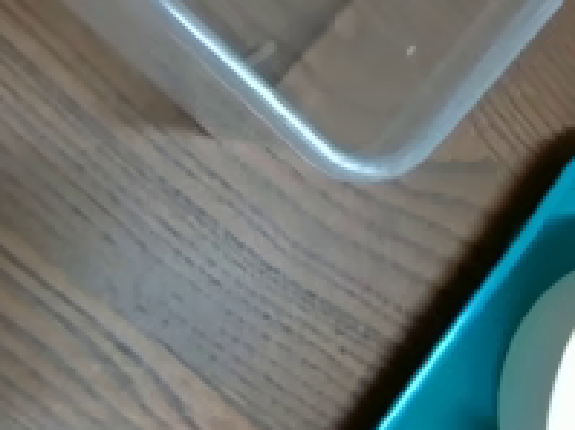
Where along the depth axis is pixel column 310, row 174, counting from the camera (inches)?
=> 11.8 in
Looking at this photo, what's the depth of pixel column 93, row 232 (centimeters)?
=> 27.4 cm
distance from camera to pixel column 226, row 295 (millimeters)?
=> 290 mm
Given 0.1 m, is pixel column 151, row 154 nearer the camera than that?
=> nope
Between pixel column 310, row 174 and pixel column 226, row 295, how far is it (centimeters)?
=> 4.6 cm
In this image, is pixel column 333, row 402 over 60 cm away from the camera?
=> nope
